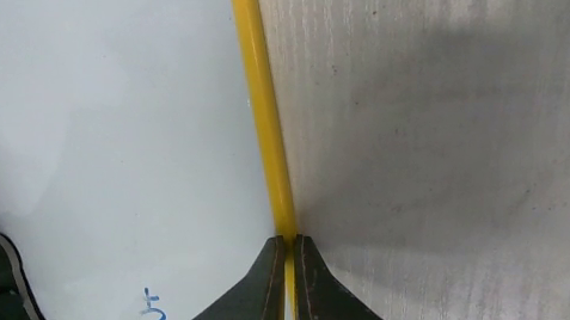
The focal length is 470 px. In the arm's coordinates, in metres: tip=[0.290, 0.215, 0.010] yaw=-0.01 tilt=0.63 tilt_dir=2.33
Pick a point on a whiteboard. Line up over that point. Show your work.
Whiteboard: at (79, 92)
Where the gripper would land: (297, 242)
Offset right in the picture ≈ -0.091 m
Offset up in the picture ≈ 0.040 m
Picture right, in the arm's axes = (cos(yaw), sin(yaw)) = (cos(-0.01), sin(-0.01)) = (1.000, -0.010)
Picture up, in the arm's axes = (-sin(yaw), cos(yaw)) = (0.010, 1.000)
Move = offset right · picture right + offset up · picture up = -0.091 · (1.000, -0.010) + 0.040 · (0.010, 1.000) = (-0.091, 0.041) m
Target = tip + move = (0.290, 0.215) + (-0.091, 0.041) = (0.199, 0.256) m
Length of the move = √((-0.091)² + 0.041²) = 0.100 m
Lined up before the move (within 0.02 m)? 0.100 ≥ 0.02, so no
